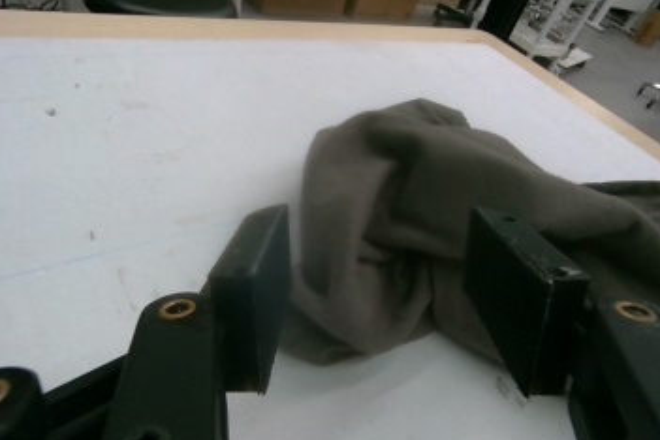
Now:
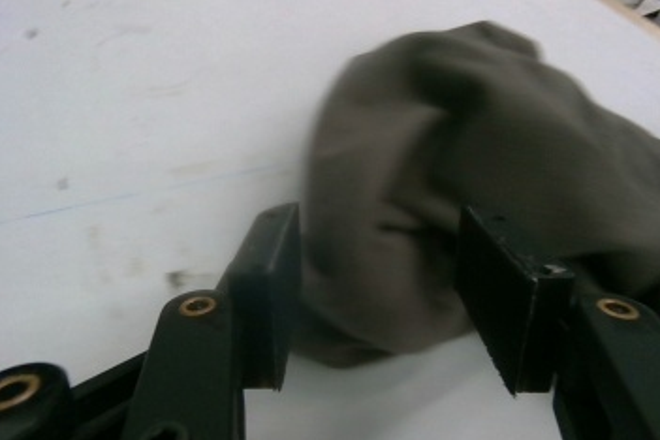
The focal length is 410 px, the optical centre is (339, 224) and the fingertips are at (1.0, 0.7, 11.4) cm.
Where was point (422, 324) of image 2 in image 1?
[383, 329]
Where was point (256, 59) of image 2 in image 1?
[238, 129]
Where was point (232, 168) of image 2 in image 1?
[226, 218]
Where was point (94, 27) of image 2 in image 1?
[102, 104]
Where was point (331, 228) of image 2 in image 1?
[323, 259]
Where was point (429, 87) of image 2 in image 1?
[384, 147]
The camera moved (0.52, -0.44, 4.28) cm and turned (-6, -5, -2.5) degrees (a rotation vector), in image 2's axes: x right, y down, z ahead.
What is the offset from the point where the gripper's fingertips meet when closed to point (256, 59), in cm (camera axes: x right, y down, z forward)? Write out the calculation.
Same point in image 1: (238, 129)
Lens distortion: small
Without the rotation = (238, 129) rotated by (6, 5, 2.5) degrees = (278, 81)
Parallax in x = 278 - 256 = 22 px
Pixels from centre = 278 - 339 = -61 px
Depth = (focal length * move right - pixels from centre * move ahead) / parallax = (410 * 0.52 - (-61) * 4.28) / 22 = (213.2 - (-261.08)) / 22 = 474.28 / 22 = 21.6 cm
Right of the camera = (x - centre x) * depth / focal length = (256 - 339) * 21.6 / 410 = -4.4 cm
Down from the camera = (y - centre y) * depth / focal length = (59 - 224) * 21.6 / 410 = -8.7 cm
Offset = (right, down, depth) - fingertips = (-4.4, -8.7, 21.6) - (1.0, 0.7, 11.4) = (-5.4, -9.4, 10.2) cm
Would closing now pinch that exact spot? no
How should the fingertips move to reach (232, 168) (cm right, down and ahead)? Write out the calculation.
Same point in image 1: (226, 218)
Lens distortion: small
Without the rotation = (226, 218) rotated by (6, 5, 2.5) degrees = (264, 171)
Parallax in x = 264 - 232 = 32 px
Pixels from centre = 264 - 339 = -75 px
Depth = (focal length * move right - pixels from centre * move ahead) / parallax = (410 * 0.52 - (-75) * 4.28) / 32 = (213.2 - (-321)) / 32 = 534.2 / 32 = 16.7 cm
Right of the camera = (x - centre x) * depth / focal length = (232 - 339) * 16.7 / 410 = -4.4 cm
Down from the camera = (y - centre y) * depth / focal length = (168 - 224) * 16.7 / 410 = -2.3 cm
Offset = (right, down, depth) - fingertips = (-4.4, -2.3, 16.7) - (1.0, 0.7, 11.4) = (-5.4, -3.0, 5.3) cm
Would closing now pinch that exact spot? no
